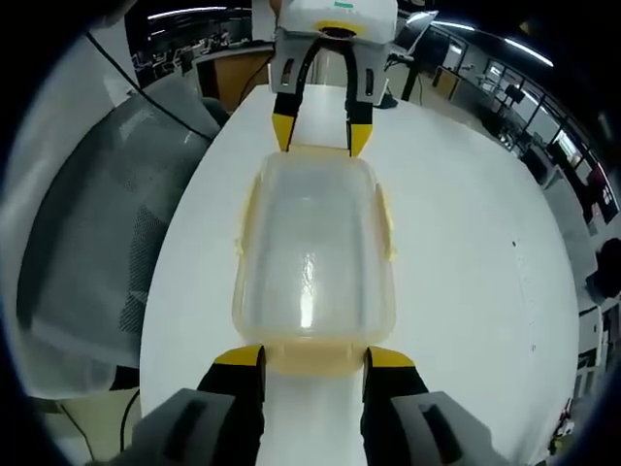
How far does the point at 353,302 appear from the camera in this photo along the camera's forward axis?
0.184m

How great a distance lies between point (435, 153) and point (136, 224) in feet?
1.797

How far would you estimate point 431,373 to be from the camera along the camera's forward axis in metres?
0.166

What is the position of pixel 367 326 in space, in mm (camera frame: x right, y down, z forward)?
(52, 74, 177)

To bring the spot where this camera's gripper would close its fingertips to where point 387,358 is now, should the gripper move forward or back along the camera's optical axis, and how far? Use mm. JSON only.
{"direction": "back", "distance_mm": 40}

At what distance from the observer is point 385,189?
0.274 m

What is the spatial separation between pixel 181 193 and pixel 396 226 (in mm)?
326

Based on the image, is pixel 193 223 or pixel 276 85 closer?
pixel 276 85

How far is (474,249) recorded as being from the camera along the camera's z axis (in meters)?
0.241

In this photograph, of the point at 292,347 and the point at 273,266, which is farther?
the point at 273,266

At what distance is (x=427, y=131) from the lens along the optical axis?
0.386m

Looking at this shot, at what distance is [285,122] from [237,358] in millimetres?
195

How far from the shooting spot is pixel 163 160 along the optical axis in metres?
0.244

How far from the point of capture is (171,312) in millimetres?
181

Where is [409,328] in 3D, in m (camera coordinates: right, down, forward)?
(0.105, 0.087, 0.190)

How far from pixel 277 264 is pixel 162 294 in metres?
0.147

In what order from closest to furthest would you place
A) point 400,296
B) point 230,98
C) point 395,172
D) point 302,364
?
point 302,364 → point 400,296 → point 395,172 → point 230,98

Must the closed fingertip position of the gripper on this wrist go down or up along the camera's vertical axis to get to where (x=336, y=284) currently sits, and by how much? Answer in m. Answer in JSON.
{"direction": "up", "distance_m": 0.021}

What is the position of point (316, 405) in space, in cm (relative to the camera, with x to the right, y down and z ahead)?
(0.5, 14.9, 15.3)

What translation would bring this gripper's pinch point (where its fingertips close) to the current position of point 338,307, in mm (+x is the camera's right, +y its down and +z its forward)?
(12, -2, 49)

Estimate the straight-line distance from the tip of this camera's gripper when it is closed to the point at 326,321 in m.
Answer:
0.043

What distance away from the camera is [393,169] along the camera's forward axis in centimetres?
29.7

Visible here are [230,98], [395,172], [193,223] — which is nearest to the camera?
[193,223]

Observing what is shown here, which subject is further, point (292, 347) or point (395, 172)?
point (395, 172)

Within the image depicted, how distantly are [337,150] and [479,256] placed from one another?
26.0 cm

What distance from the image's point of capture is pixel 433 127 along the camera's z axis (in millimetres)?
405

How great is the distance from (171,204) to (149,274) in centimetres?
11.3
